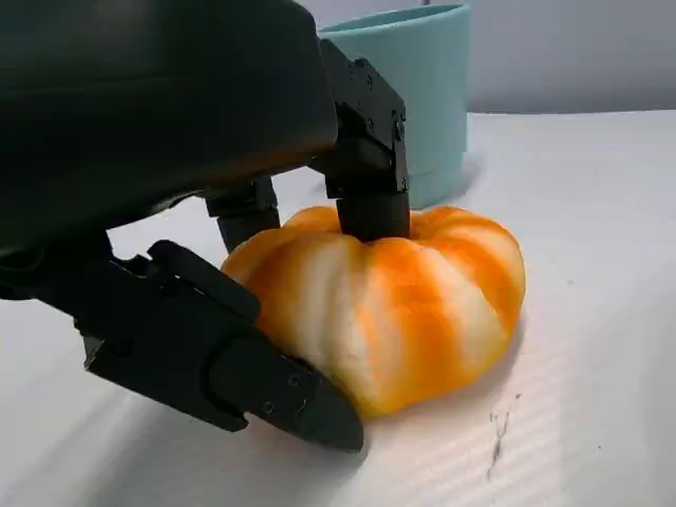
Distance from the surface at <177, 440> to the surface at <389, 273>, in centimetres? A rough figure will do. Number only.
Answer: 9
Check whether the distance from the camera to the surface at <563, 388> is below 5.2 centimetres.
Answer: No.
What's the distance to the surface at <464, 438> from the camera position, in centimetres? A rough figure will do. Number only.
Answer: 12
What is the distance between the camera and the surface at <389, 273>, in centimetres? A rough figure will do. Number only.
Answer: 11
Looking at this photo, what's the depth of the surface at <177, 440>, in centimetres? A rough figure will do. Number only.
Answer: 14
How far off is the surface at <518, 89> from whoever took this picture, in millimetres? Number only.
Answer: 354
